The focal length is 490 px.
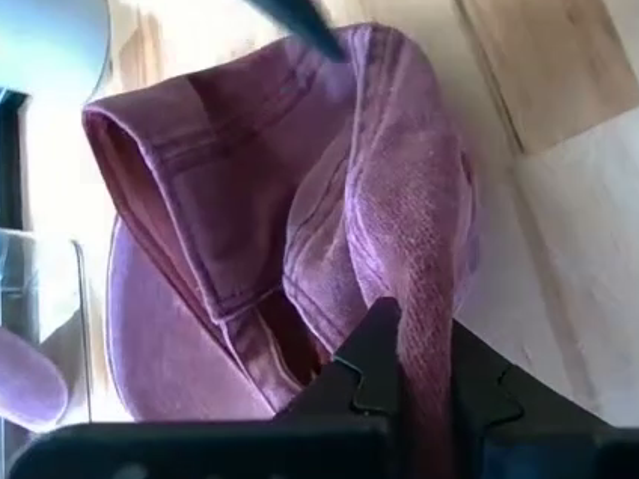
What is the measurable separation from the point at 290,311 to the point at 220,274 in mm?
29

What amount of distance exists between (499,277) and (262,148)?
0.100m

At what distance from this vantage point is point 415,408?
0.071 m

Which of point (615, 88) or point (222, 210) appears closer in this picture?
point (615, 88)

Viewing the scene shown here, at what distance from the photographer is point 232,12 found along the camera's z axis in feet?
0.935

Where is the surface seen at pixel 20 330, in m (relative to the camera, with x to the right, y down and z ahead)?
(-0.219, 0.067, 0.383)

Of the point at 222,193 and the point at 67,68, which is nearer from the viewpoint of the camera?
the point at 222,193

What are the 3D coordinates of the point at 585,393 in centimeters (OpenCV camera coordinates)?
(7.6, 4.4, 13.1)

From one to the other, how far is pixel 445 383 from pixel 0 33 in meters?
0.399

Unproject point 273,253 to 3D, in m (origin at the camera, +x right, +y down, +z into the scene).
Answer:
(-0.016, 0.005, 0.185)

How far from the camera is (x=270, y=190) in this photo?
0.620ft

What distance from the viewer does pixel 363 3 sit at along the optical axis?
8.27 inches

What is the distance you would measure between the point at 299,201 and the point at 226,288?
0.136 feet

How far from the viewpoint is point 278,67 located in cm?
18.9

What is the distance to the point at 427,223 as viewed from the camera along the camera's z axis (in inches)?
3.78

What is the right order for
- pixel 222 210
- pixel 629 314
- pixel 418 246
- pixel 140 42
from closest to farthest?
pixel 418 246 < pixel 629 314 < pixel 222 210 < pixel 140 42

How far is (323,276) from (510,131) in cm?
7.7

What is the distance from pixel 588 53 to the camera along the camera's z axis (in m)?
0.138

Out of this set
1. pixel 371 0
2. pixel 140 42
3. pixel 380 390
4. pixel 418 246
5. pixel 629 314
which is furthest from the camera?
pixel 140 42

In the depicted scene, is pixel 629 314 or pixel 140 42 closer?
pixel 629 314

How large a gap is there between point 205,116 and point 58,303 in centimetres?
28.2

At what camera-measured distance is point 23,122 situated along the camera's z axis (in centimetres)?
58.7

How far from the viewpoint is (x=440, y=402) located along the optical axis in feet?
0.244
